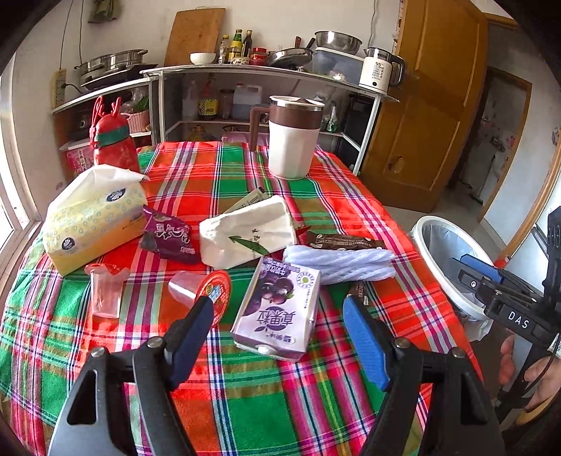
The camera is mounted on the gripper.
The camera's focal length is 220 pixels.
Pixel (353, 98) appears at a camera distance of 1092 millimeters.
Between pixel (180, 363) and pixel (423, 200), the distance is 1772 millimeters.
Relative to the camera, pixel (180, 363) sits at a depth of 65 millimeters.
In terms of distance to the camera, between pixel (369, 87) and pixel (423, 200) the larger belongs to pixel (423, 200).
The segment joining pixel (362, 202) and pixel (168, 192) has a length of 306 millimeters.
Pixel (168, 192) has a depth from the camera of 282 millimeters.
